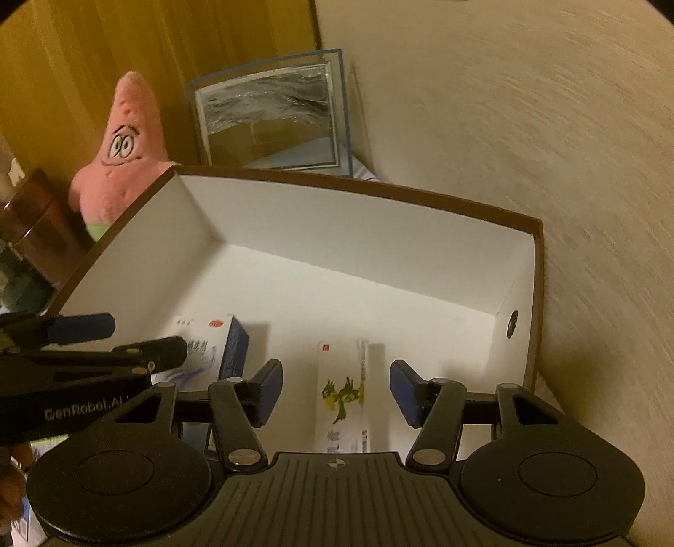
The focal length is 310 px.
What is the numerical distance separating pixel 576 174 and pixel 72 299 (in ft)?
1.29

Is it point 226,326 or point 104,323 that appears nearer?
point 104,323

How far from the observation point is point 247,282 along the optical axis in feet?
1.07

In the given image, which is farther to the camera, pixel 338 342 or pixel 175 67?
pixel 175 67

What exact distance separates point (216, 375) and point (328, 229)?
0.15 metres

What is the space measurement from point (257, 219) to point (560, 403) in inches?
12.97

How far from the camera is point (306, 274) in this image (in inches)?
12.54

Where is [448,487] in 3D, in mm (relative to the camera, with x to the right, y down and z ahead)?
(21, 36, 48)

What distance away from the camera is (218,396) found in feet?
0.27

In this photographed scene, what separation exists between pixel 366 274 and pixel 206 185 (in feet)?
0.60

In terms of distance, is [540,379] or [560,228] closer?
[560,228]

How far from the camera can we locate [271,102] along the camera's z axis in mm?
341

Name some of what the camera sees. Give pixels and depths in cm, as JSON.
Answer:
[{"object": "green-printed carton", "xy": [343, 391], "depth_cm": 21.7}]

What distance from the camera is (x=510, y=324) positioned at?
193 millimetres

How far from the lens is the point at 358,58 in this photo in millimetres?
299

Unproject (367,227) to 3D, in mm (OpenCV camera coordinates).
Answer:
(25, -50, 242)

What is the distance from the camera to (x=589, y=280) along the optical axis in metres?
0.15

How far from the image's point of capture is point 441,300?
277 millimetres
